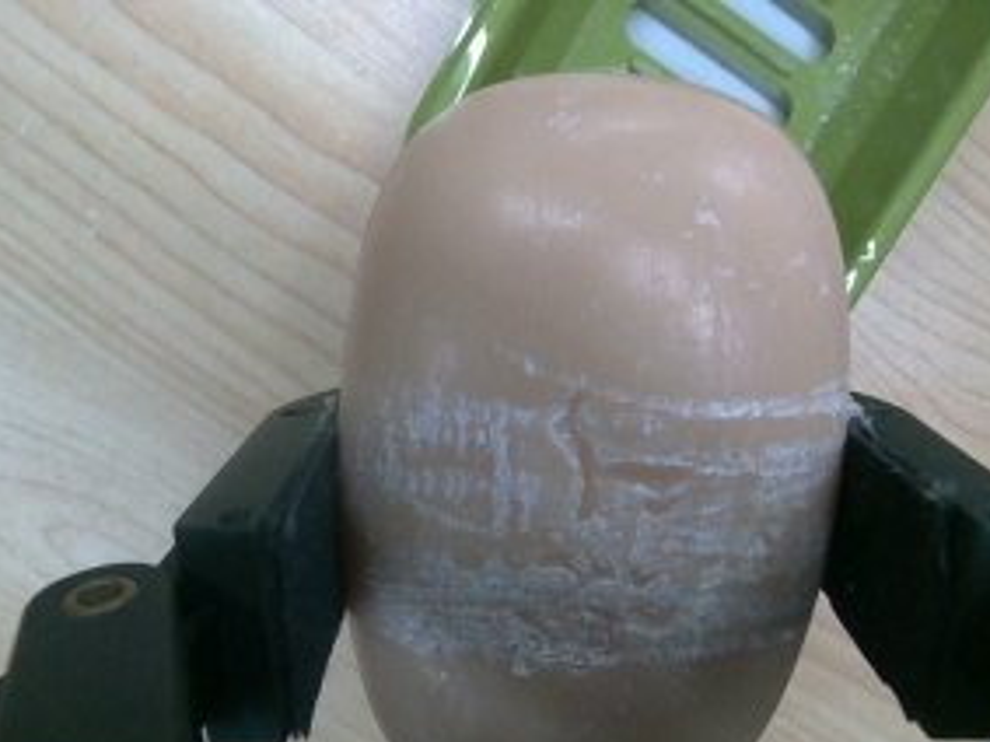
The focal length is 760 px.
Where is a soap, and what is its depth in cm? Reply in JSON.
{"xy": [592, 439], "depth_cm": 7.0}
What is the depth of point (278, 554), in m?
0.067
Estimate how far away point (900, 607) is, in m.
0.077
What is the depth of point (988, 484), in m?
0.074
